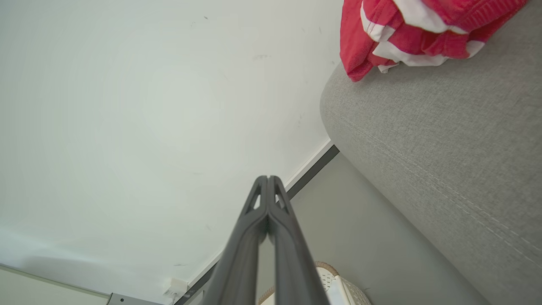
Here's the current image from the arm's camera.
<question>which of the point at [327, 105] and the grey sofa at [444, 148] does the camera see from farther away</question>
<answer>The point at [327, 105].</answer>
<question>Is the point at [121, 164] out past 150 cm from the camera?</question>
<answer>No.</answer>
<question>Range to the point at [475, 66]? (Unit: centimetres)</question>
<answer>16.3 cm or so.</answer>
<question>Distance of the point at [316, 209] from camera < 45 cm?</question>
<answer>No.</answer>
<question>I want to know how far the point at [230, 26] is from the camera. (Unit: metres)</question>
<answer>The camera is 0.524 m from the point at [230, 26].</answer>
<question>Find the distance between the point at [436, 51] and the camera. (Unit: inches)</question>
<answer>Around 7.0 in.</answer>
